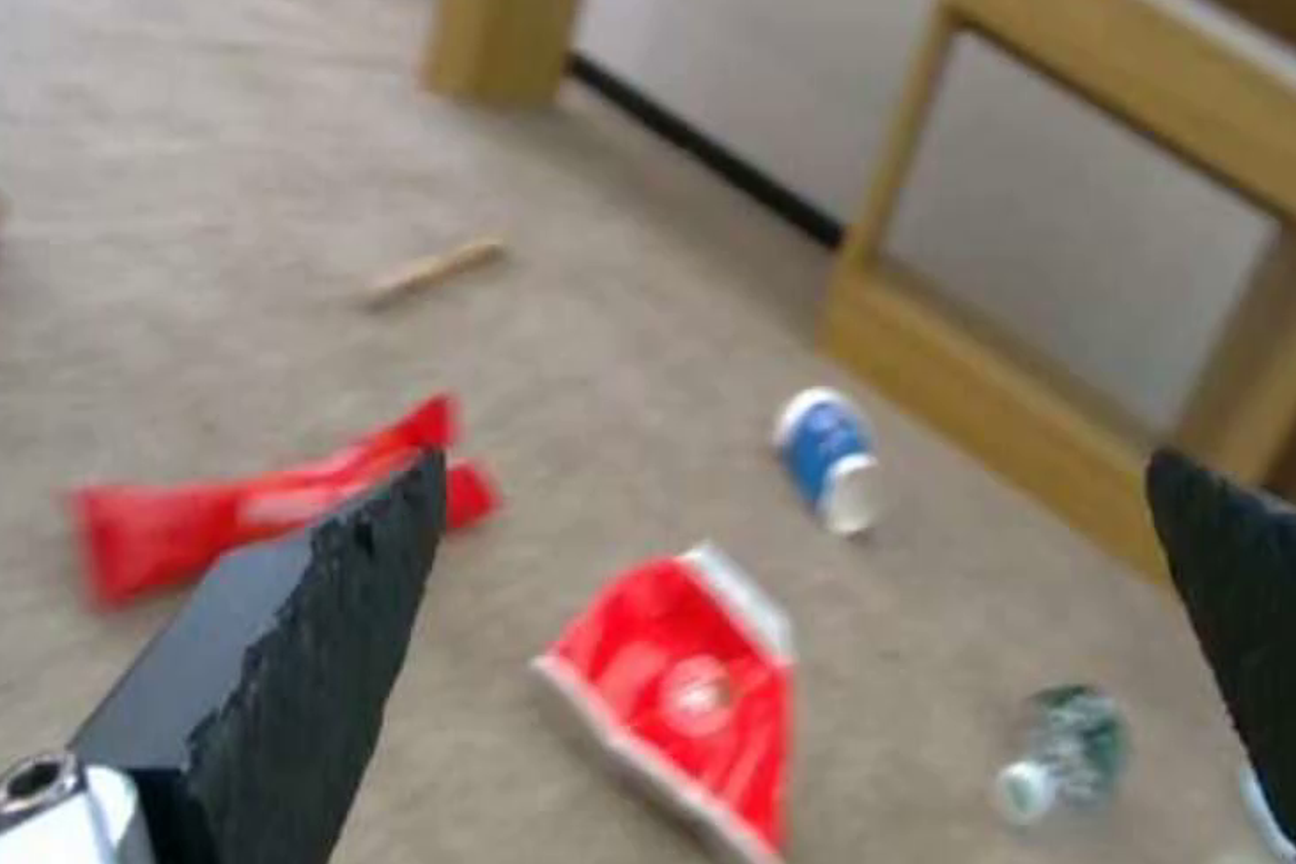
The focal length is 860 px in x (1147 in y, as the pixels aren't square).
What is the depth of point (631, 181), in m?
1.499
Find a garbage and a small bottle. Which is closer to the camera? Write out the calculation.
Garbage: at (673, 668), depth ≈ 52.5 cm
Small bottle: at (1080, 748), depth ≈ 68.3 cm
Comparison: 52.5 < 68.3
Closer to the camera: garbage
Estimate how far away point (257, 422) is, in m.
0.585
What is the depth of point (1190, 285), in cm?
168.0
